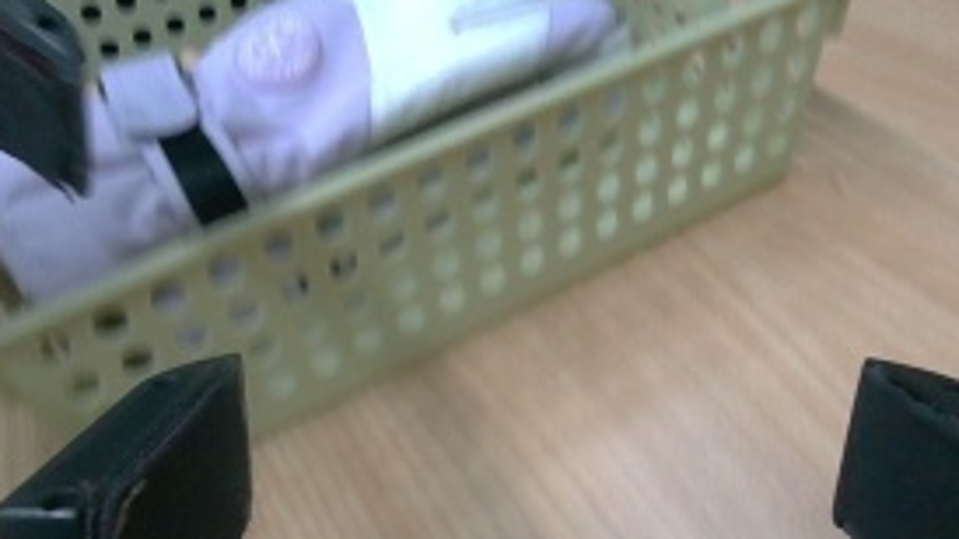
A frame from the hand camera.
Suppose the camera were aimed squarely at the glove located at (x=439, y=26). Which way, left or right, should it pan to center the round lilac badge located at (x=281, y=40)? left
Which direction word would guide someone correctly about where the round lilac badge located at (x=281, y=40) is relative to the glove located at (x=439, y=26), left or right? left
